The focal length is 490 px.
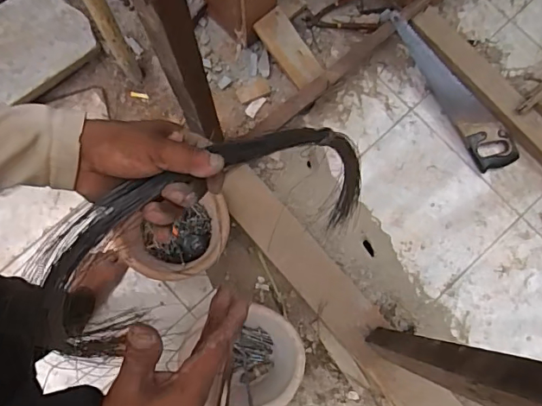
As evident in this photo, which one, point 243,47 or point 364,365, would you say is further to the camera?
point 243,47

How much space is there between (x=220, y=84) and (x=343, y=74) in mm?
330

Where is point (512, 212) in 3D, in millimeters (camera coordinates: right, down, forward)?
(623, 24, 1266)

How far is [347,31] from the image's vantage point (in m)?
1.344

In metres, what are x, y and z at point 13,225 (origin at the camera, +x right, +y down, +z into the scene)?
(-0.657, 0.059, 1.235)

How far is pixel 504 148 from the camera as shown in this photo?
4.172 ft

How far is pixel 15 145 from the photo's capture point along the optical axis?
38.1cm

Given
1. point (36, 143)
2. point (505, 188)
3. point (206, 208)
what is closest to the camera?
point (36, 143)

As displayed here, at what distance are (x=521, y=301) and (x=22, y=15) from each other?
4.627 feet

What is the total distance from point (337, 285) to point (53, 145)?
90.6 centimetres

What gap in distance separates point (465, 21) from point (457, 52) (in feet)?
0.394

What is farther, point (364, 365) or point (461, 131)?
point (461, 131)

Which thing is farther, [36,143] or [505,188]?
[505,188]

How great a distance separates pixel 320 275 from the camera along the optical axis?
119.7 centimetres

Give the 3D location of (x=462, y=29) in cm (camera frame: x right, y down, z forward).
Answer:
(51.6, -46.7, 133.3)

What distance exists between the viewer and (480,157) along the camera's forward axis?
1275mm

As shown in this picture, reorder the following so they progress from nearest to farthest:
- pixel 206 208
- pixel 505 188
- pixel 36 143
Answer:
1. pixel 36 143
2. pixel 206 208
3. pixel 505 188

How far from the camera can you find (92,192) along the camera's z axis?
16.15 inches

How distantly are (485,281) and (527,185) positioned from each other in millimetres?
279

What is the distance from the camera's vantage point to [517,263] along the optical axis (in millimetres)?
1235

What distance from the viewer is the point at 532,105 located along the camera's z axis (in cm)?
124.4

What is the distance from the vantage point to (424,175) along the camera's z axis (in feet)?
4.212

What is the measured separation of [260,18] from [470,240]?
780mm
